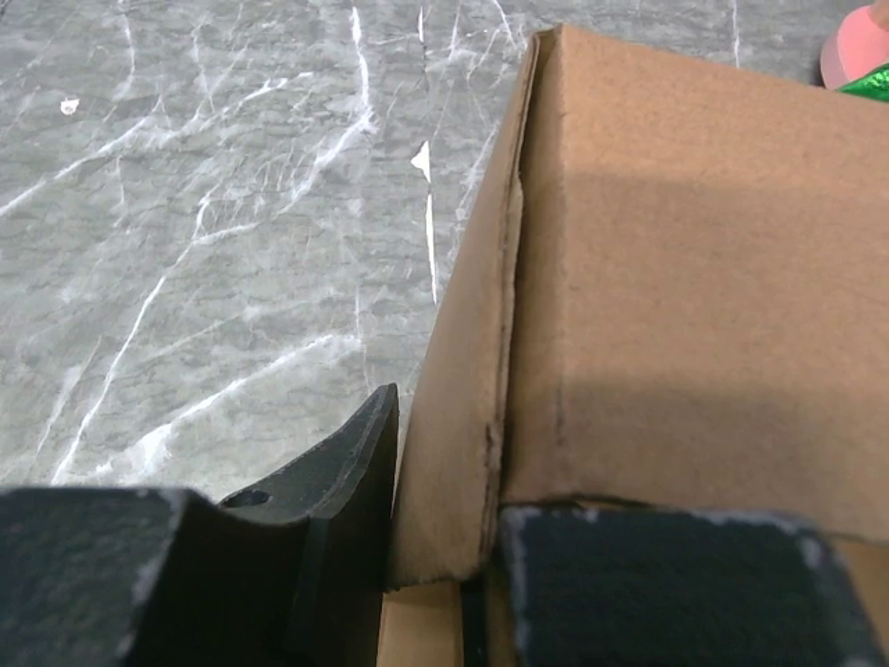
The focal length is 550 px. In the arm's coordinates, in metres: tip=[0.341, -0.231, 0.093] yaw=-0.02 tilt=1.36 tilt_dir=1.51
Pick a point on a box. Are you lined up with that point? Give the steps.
Box: at (661, 332)
Where the gripper would land, going straight down: (421, 401)
Gap right in the picture ≈ 0.010 m
Gap up in the picture ≈ -0.025 m, ignoring height (the point only appears above the landing spot because of the viewpoint)
Picture right, in the arm's axes = (cos(yaw), sin(yaw)) = (cos(-0.02), sin(-0.02)) = (1.000, -0.020)
Picture up, in the arm's axes = (-sin(yaw), cos(yaw)) = (0.020, 1.000)
Move = gap right · picture right + gap up · picture up = 0.010 · (1.000, -0.020) + (-0.025) · (0.020, 1.000) = (0.009, -0.025) m
Goal = tip + move = (0.341, -0.231) + (0.009, -0.025) = (0.350, -0.256) m
Length of the move = √(0.009² + (-0.025)²) = 0.027 m
Lined up (within 0.02 m)? 0.027 ≥ 0.02, so no
